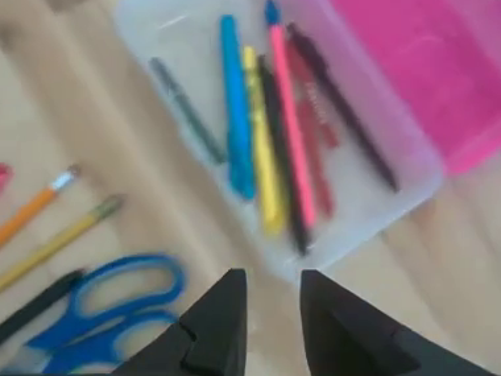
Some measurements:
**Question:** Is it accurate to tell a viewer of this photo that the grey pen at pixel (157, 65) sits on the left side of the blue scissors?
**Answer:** no

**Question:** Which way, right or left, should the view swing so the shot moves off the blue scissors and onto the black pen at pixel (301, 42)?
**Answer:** right

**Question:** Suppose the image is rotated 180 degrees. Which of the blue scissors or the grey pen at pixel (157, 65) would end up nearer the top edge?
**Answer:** the blue scissors

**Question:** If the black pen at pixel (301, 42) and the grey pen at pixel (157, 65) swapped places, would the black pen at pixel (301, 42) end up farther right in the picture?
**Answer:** no

